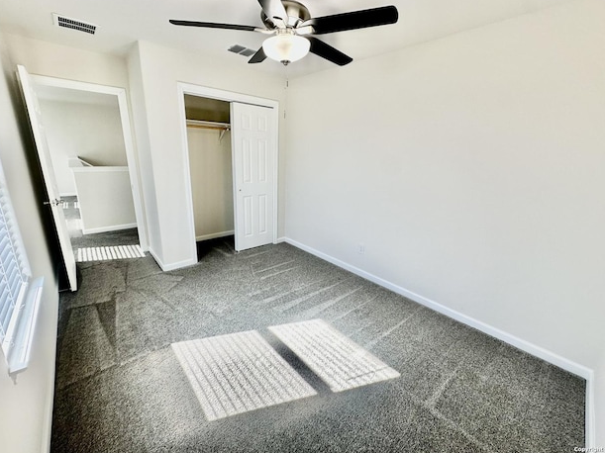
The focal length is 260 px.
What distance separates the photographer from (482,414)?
155 cm

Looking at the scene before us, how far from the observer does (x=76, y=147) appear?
5.98 metres

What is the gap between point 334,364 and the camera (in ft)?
6.17

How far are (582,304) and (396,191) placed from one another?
5.19 ft

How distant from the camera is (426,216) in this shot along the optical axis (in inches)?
97.1

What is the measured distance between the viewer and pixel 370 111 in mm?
2725

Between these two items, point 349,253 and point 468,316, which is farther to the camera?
point 349,253

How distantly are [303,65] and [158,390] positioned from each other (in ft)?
11.1

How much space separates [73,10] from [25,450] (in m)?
2.77

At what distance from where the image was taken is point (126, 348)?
195 cm

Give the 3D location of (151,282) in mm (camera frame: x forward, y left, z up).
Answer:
(2885, 1685, -619)

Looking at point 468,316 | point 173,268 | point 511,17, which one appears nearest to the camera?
point 511,17

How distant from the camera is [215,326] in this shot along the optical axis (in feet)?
7.29

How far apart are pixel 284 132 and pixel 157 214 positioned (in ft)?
6.78

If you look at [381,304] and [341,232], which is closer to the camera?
[381,304]

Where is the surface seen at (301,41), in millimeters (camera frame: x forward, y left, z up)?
(1573, 5, 1151)

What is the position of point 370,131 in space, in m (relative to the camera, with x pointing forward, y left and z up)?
(2.76, -0.74, 1.04)

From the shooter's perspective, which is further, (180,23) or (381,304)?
(381,304)

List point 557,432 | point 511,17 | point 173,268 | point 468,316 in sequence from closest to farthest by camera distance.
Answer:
point 557,432 < point 511,17 < point 468,316 < point 173,268

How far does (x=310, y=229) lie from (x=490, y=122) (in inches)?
94.8

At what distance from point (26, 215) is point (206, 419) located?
6.49ft

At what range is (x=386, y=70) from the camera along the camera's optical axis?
252cm

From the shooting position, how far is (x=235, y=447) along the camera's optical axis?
4.41 feet
